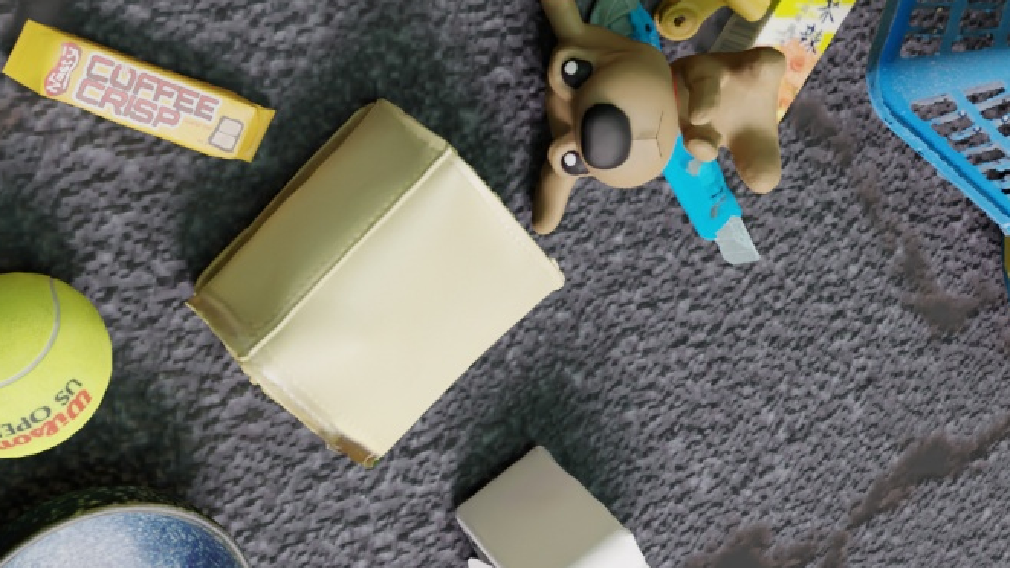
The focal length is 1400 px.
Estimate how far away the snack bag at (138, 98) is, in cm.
52.7
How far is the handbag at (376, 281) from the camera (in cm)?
57.1
